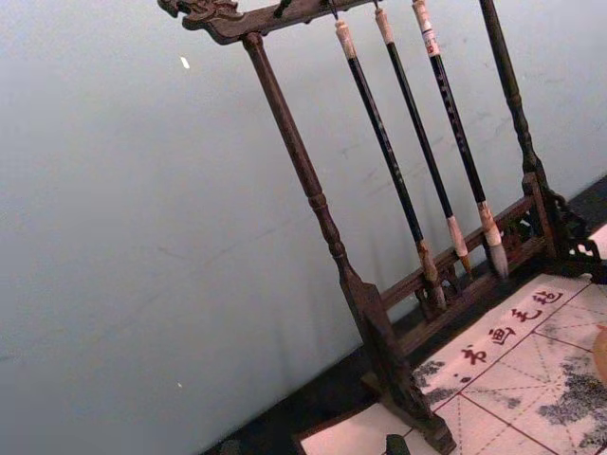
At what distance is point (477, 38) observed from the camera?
1.434 feet

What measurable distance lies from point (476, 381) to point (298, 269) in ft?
0.677

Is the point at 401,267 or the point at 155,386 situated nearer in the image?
the point at 155,386

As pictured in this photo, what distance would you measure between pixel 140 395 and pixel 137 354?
0.044 meters

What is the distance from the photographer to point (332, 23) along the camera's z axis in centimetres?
37.4

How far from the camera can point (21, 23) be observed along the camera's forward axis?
11.35 inches

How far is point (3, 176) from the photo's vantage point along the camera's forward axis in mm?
301

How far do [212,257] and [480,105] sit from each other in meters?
0.364

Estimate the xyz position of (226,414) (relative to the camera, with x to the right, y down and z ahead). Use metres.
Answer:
(-0.086, 0.211, 0.406)

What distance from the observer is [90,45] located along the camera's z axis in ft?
1.005

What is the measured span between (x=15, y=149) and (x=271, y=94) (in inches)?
8.96

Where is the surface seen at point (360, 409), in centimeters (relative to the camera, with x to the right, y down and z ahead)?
(4.2, 14.0, 27.7)

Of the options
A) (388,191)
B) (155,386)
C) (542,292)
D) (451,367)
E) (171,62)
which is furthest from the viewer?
(388,191)

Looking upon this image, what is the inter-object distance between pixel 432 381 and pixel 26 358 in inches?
13.57

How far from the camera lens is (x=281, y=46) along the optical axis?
1.180 ft

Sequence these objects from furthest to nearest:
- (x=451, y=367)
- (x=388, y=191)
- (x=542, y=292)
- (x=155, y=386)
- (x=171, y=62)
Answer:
(x=388, y=191), (x=155, y=386), (x=171, y=62), (x=542, y=292), (x=451, y=367)

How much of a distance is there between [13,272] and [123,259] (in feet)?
0.282

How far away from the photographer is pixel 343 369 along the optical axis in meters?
0.324

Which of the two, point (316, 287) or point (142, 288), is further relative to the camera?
point (316, 287)

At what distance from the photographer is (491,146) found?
472mm

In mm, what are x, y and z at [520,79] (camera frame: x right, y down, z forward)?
(273, -181, 470)

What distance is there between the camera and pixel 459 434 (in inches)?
8.83

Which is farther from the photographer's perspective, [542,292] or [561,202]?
[561,202]
